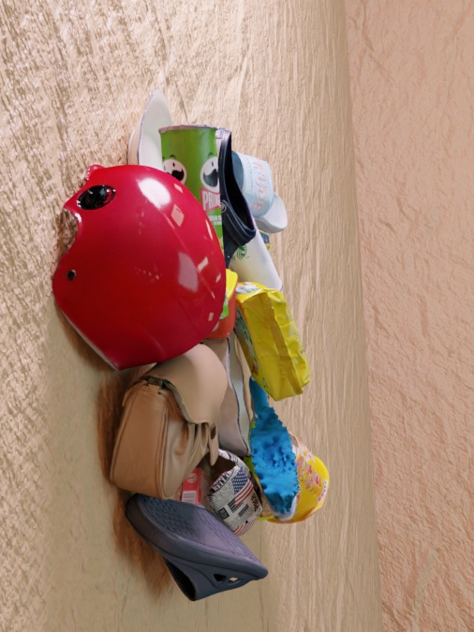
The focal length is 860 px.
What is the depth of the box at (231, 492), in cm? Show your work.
Opposite edges: (234, 454), (234, 533)
Real span parallel to the image plane ≈ 10.7 cm
Apparent span = 533 − 454 = 79 px
Distance from the camera = focal length × real span / apparent span = 860 × 10.7 / 79 = 116.5 cm
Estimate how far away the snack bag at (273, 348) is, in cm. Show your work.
Opposite edges: (252, 282), (288, 398)
Real span parallel to the image plane ≈ 17.9 cm
Apparent span = √((288 − 252)² + (398 − 282)²) = 121 px
Distance from the camera = focal length × real span / apparent span = 860 × 17.9 / 121 = 127.2 cm
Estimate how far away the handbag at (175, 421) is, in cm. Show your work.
Opposite edges: (195, 345), (164, 499)
Real span parallel to the image plane ≈ 17.9 cm
Apparent span = √((195 − 164)² + (499 − 345)²) = 157 px
Distance from the camera = focal length × real span / apparent span = 860 × 17.9 / 157 = 98.1 cm
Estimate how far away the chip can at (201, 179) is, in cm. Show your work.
Opposite edges: (216, 128), (220, 244)
Real span parallel to the image plane ≈ 14.2 cm
Apparent span = √((220 − 216)² + (244 − 128)²) = 116 px
Distance from the camera = focal length × real span / apparent span = 860 × 14.2 / 116 = 105.3 cm
